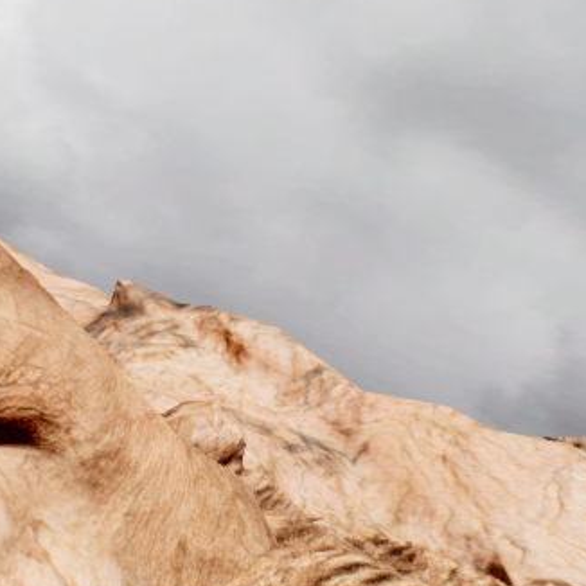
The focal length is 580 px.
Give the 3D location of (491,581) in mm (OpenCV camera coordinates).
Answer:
(4847, 7237, 14341)

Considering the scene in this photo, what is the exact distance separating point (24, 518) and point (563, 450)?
79.6ft

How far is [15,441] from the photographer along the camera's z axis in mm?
7930

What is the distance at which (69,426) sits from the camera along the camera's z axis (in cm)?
824

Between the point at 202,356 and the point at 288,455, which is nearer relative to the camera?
the point at 288,455

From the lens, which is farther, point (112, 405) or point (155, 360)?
point (155, 360)

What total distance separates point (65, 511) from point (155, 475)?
1732mm

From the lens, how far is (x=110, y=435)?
8776 mm

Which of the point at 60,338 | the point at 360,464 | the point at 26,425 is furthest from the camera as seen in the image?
the point at 360,464

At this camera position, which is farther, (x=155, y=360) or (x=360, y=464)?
(x=155, y=360)

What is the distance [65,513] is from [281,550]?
472 cm

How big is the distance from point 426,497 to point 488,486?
7.86 ft

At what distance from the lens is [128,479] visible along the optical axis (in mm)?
8912

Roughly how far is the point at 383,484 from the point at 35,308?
19.1 m

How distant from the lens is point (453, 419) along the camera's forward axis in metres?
28.8

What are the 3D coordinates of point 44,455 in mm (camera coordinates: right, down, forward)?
(-3788, 2498, 8117)

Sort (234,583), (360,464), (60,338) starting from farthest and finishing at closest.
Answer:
(360,464) → (234,583) → (60,338)

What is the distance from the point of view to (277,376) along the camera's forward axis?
31.8 m

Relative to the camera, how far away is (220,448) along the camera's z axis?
14262 mm

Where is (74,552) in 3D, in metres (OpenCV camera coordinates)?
(-3.21, 3.84, 7.76)

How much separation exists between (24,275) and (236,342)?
23.8 m

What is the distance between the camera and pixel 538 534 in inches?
798

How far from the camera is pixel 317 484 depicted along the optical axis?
73.4ft
